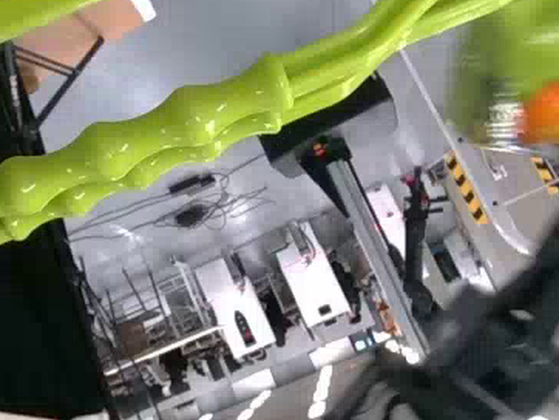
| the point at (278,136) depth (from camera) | 2581 millimetres |
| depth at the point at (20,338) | 1011 millimetres |
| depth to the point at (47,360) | 1037 millimetres |
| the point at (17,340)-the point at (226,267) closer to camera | the point at (17,340) |
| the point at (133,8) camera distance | 1547 millimetres |
